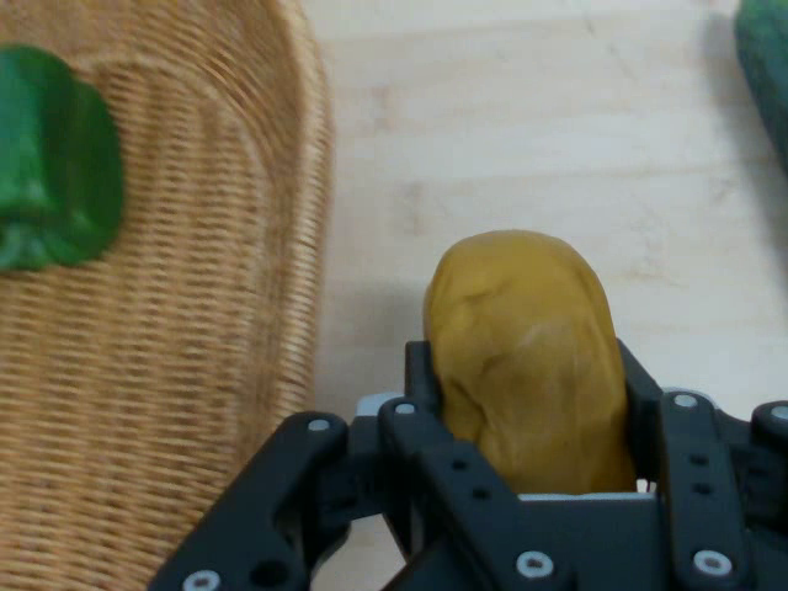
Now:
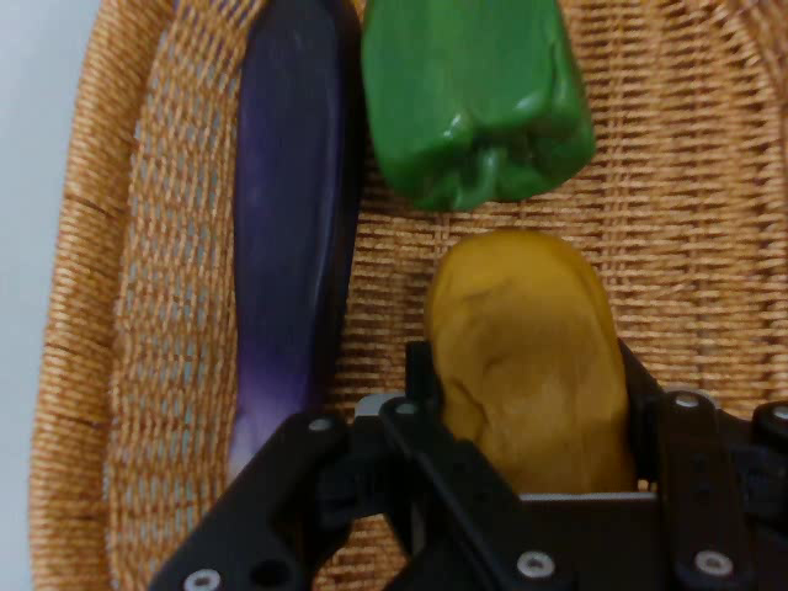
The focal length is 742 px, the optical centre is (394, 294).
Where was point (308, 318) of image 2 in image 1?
out of view
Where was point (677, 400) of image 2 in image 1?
on the gripper
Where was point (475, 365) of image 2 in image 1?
moved
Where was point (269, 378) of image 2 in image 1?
out of view
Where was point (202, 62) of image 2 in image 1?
out of view
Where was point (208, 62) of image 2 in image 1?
out of view
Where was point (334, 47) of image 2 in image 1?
out of view
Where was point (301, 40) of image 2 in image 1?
out of view
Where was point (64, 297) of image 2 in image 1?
out of view
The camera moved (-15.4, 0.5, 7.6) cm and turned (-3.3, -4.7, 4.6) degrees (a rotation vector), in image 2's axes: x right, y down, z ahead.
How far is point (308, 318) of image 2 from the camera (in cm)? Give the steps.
Same point in image 1: out of view, so can't triangulate
Depth ~ 23.4 cm
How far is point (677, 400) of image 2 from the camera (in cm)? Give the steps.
Same point in image 1: it moves with the camera, so can't triangulate
Depth ~ 14.6 cm
